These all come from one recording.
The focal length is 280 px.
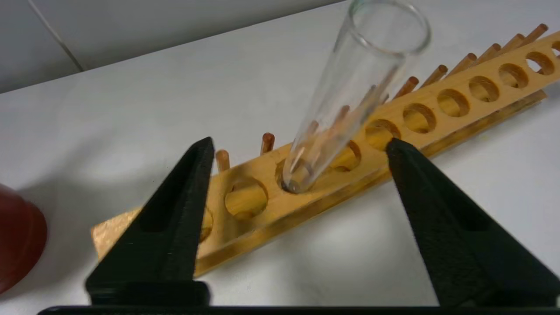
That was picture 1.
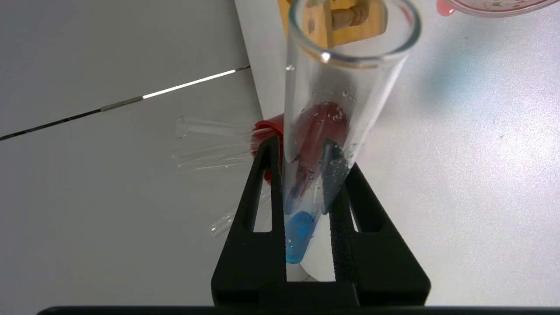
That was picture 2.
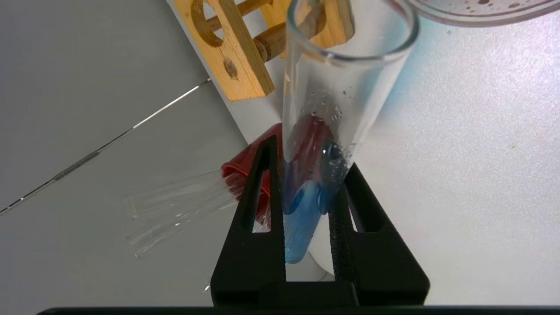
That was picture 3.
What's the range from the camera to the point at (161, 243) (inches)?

13.7

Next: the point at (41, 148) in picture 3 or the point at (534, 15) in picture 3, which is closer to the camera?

point at (534, 15) in picture 3

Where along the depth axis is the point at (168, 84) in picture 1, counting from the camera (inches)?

10.7

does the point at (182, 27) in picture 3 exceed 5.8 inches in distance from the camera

Yes

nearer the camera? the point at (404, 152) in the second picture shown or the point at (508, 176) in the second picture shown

point at (508, 176) in the second picture shown

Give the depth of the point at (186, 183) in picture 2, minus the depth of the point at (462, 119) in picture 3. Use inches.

8.2

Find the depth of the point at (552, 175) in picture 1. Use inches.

10.7

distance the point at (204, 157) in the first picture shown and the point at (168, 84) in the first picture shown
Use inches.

7.8

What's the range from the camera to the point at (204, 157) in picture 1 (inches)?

4.1

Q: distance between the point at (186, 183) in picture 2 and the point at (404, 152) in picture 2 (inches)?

10.8

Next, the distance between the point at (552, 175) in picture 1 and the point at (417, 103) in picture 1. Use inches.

8.3

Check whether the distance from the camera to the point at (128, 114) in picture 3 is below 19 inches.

Yes

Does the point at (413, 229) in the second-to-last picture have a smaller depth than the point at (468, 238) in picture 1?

No

